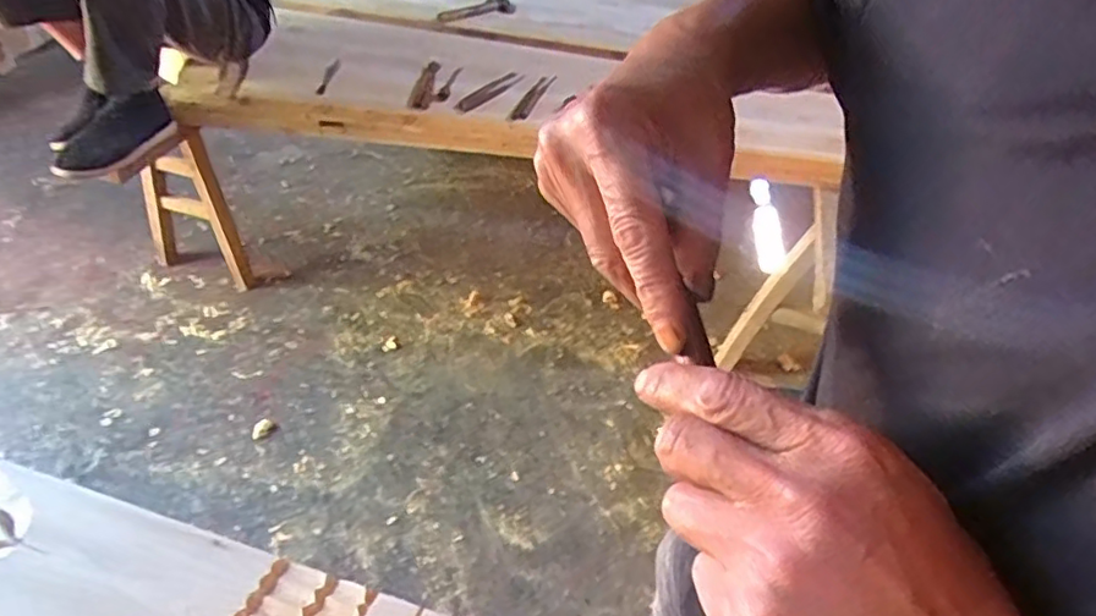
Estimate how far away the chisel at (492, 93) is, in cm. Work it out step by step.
Edges: (456, 110), (521, 74)
Physical size ≈ 18.6 cm
Size in pixels = sqrt((521 - 456)^2 + (110 - 74)^2) = 74 px
Focal length ≈ 710 px
Distance from the camera = focal length * physical size / size in pixels = 710 * 18.6 / 74 = 178.5 cm
